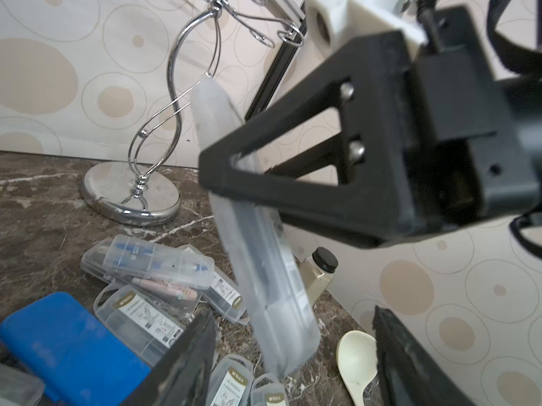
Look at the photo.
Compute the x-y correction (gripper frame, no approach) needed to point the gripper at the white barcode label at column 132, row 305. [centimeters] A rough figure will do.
left: 17 cm / down: 14 cm
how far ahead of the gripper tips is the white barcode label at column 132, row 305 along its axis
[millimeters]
approx. 120 mm
